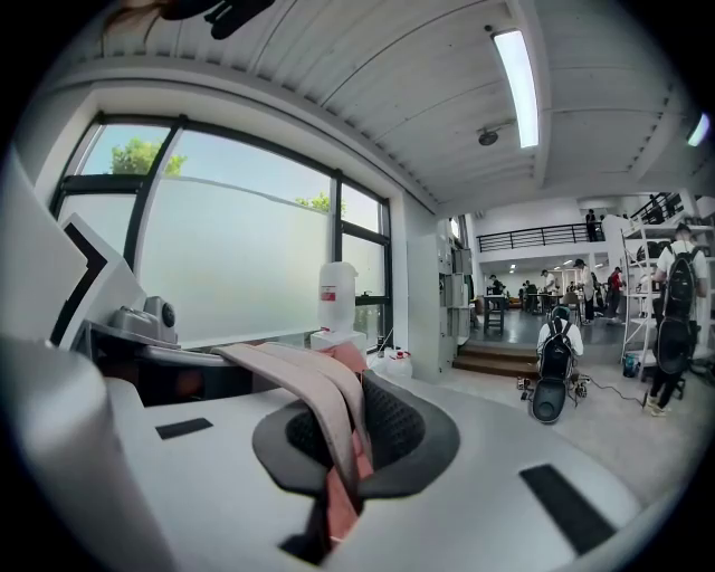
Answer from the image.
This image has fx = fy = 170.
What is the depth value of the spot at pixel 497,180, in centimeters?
204 centimeters
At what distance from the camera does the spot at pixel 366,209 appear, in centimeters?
227 centimeters
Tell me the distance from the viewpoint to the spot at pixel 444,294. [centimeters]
202 centimeters
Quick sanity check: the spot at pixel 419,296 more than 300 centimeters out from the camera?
nope
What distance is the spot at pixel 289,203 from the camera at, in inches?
58 inches
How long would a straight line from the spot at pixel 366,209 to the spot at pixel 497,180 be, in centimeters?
225 centimeters
